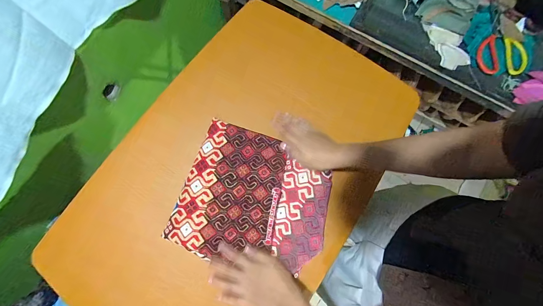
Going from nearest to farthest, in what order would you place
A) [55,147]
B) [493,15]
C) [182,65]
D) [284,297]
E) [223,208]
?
[284,297] → [223,208] → [493,15] → [55,147] → [182,65]

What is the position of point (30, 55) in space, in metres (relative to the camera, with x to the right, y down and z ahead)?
(-0.542, -0.219, 0.567)

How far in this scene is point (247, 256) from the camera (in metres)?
0.44

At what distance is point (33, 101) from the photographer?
603 mm

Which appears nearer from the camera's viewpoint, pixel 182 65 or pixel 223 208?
pixel 223 208

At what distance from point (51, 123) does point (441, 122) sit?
4.565 feet

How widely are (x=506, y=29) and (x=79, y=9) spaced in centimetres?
106.7

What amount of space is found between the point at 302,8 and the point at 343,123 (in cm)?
39.7

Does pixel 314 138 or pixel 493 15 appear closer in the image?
pixel 314 138

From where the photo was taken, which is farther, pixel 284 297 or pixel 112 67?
pixel 112 67

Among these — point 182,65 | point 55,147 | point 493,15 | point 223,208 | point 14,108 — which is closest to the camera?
point 223,208

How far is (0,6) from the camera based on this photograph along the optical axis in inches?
19.38

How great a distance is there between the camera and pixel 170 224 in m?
0.47

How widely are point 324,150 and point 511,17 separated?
2.219 ft

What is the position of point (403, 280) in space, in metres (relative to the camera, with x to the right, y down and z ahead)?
(0.160, 0.154, 0.305)

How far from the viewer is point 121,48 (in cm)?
85.6

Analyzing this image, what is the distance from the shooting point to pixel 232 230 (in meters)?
0.46

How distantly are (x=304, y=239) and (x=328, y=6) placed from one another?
2.087ft

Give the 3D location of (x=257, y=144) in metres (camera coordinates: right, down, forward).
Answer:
(-0.028, -0.018, 0.497)

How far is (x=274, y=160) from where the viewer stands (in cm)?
48.9

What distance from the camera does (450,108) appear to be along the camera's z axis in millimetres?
863

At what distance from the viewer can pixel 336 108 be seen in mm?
876

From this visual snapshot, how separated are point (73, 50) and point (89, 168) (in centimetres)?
43.8
